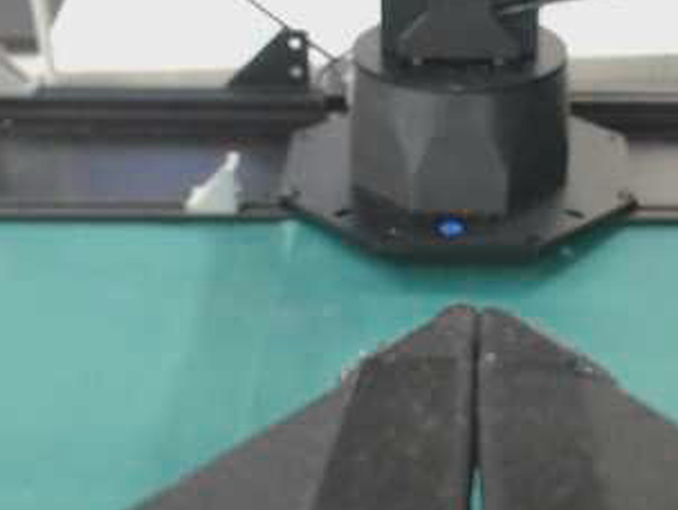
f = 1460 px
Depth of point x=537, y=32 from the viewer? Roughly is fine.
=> 758 millimeters
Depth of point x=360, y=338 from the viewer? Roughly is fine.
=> 725 millimeters
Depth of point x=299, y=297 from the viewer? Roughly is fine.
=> 761 millimeters
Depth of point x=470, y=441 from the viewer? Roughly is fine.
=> 122 millimeters
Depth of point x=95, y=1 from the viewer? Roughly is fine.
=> 1203 millimeters
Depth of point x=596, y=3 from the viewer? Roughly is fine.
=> 1192 millimeters
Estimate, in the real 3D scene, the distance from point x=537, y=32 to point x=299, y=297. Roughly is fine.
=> 185 millimeters
